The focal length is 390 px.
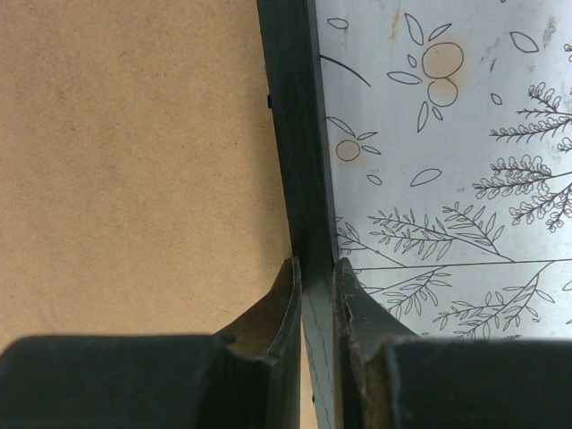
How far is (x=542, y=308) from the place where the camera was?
0.464 feet

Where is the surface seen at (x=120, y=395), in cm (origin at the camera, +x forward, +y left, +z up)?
(3.1, 1.3, -1.4)

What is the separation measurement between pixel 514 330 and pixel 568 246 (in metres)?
0.041

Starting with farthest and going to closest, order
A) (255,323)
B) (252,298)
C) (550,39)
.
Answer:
1. (252,298)
2. (550,39)
3. (255,323)

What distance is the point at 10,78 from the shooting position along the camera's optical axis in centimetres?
15.0

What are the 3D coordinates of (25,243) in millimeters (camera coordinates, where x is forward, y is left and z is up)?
(179, 114, -13)

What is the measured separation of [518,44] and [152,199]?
13.8 centimetres

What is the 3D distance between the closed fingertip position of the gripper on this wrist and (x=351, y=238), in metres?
0.017

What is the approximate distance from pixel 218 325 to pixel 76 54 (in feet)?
0.385

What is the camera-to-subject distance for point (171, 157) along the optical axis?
14.7cm

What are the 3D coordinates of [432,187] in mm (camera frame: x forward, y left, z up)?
(135, -53, 10)

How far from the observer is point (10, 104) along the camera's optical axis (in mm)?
154

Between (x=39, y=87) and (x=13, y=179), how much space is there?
4.2 cm

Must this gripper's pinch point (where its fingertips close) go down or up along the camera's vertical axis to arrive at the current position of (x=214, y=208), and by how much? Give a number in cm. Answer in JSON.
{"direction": "up", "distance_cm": 2.2}

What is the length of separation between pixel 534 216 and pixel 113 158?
157 mm

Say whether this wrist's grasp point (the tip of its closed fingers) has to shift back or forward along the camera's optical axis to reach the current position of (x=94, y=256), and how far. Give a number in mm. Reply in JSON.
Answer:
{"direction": "forward", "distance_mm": 24}

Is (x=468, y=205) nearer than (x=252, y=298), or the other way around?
(x=468, y=205)

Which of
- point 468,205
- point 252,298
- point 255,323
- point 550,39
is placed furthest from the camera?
point 252,298

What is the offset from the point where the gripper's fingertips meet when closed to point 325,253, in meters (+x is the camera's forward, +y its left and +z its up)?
(-0.010, -0.002, 0.006)

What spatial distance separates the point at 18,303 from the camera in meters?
0.196

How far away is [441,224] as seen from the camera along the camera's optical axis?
13.9cm

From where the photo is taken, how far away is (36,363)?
3.4 centimetres

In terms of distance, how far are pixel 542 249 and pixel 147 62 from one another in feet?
0.509

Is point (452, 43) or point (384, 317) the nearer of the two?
point (384, 317)

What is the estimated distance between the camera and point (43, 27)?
0.459 feet

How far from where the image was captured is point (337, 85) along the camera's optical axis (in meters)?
0.130
